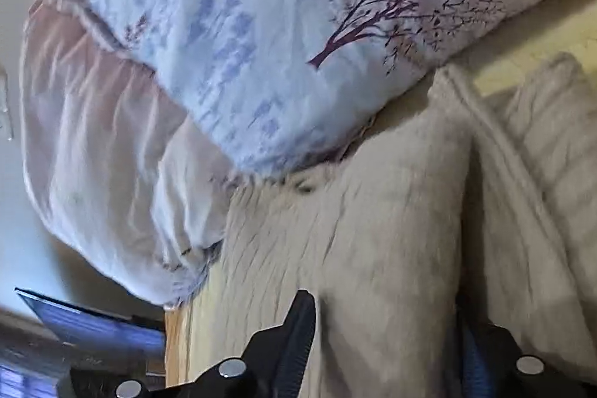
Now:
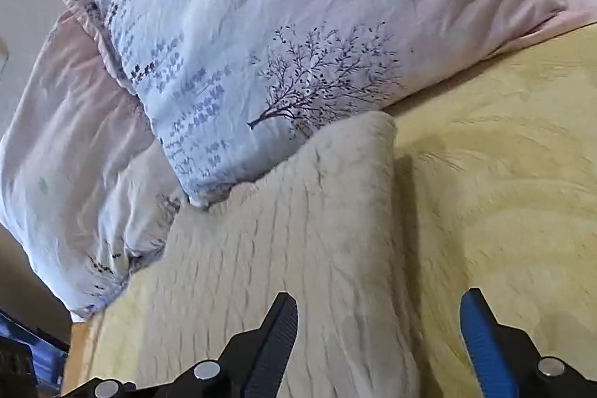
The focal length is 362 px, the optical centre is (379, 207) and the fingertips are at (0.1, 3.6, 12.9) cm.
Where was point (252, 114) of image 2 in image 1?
[311, 44]
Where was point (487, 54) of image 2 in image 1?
out of view
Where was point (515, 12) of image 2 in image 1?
out of view
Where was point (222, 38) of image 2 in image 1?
out of view
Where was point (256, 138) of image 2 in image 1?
[329, 82]
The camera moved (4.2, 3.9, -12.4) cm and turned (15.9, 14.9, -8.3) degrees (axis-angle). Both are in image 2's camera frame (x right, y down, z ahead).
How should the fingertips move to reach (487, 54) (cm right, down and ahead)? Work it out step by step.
Same point in image 1: out of view, so can't triangulate
Depth by eye ≈ 25.6 cm
Right of the camera ≈ 8.4 cm
Down from the camera ≈ -12.0 cm
From the fingertips = (right, down, depth) − fingertips = (8.4, -12.0, 25.6) − (0.1, 3.6, 12.9) = (8.3, -15.6, 12.7) cm
Would closing now pinch that exact spot? no
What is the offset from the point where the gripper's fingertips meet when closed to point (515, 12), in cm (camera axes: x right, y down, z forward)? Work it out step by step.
Same point in image 1: out of view, so can't triangulate
Depth by eye ≈ 24.0 cm
Right of the camera ≈ 10.7 cm
Down from the camera ≈ -15.3 cm
From the fingertips = (right, down, depth) − fingertips = (10.7, -15.3, 24.0) − (0.1, 3.6, 12.9) = (10.6, -18.9, 11.1) cm
Would closing now pinch that exact spot? no
